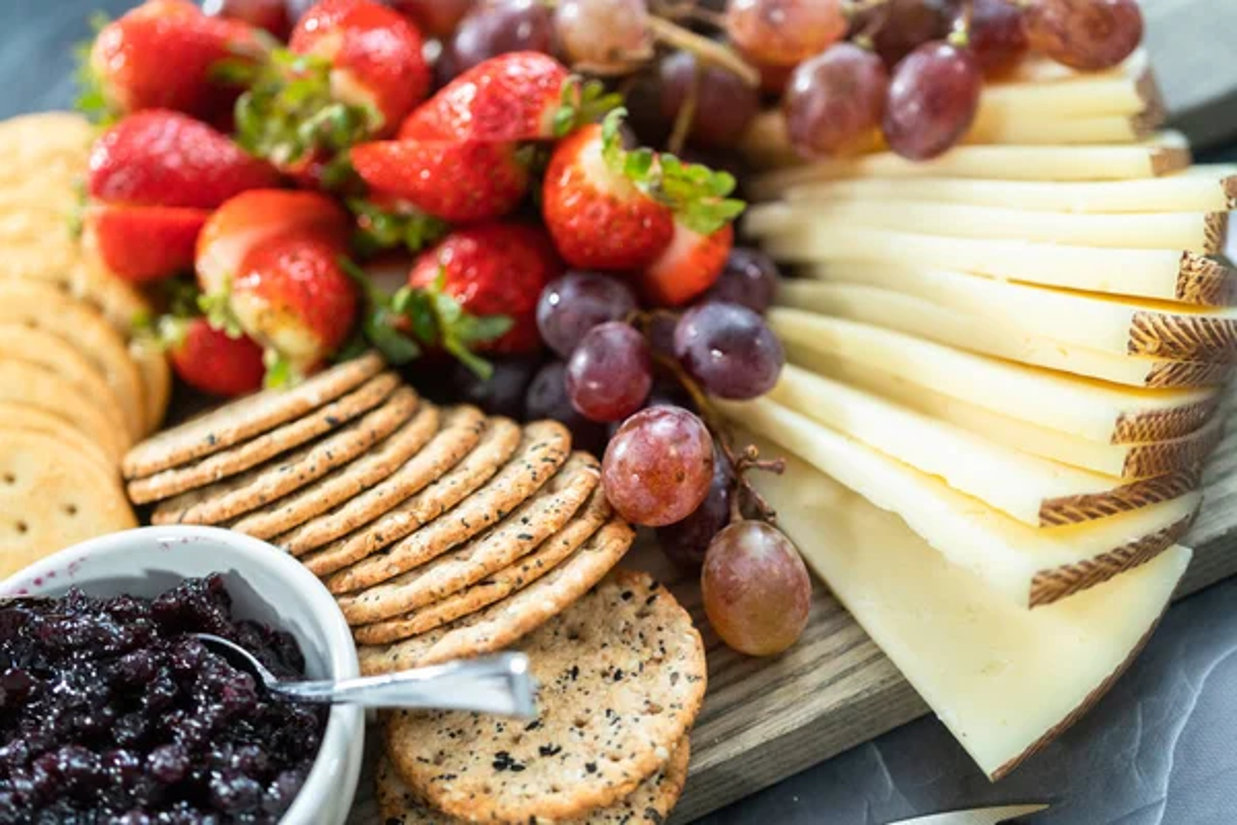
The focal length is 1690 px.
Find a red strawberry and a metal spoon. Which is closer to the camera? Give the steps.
Red strawberry: pixel (514, 102), depth ≈ 33.2 cm
Metal spoon: pixel (409, 687), depth ≈ 26.1 cm
Compare the depths: 26.1 < 33.2
Closer: metal spoon
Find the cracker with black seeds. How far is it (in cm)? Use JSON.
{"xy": [508, 611], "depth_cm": 28.3}
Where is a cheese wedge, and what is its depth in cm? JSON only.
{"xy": [996, 221], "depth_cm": 33.3}
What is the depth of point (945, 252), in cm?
33.4
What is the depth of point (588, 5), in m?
0.346
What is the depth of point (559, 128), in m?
0.335
